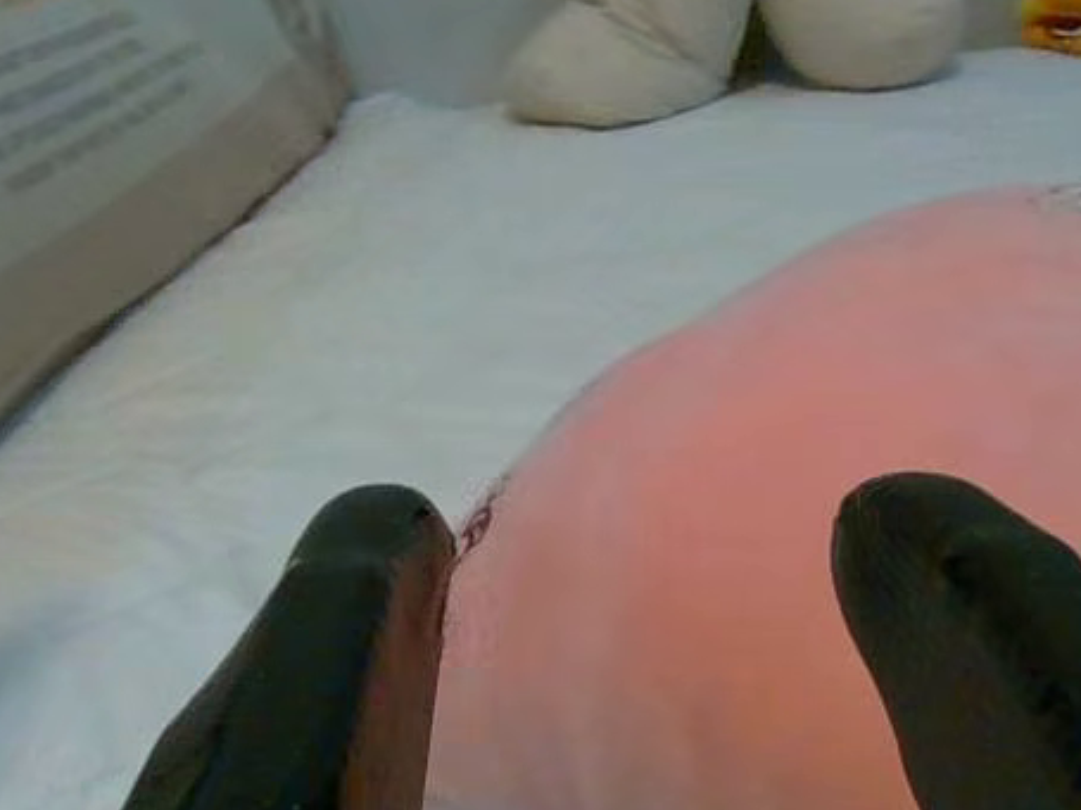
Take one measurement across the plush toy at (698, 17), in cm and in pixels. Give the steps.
Physical size ≈ 40.1 cm
Edge pixels: (552, 17), (963, 17)
Size in pixels = 963 - 552 = 411 px
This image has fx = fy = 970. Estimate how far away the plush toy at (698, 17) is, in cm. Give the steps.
Depth = focal length × physical size / size in pixels = 970 × 40.1 / 411 = 94.6 cm
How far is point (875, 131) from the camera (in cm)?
84.4
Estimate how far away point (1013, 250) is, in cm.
29.8
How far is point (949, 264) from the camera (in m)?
0.293
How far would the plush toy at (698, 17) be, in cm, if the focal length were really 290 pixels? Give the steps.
Depth = focal length × physical size / size in pixels = 290 × 40.1 / 411 = 28.3 cm
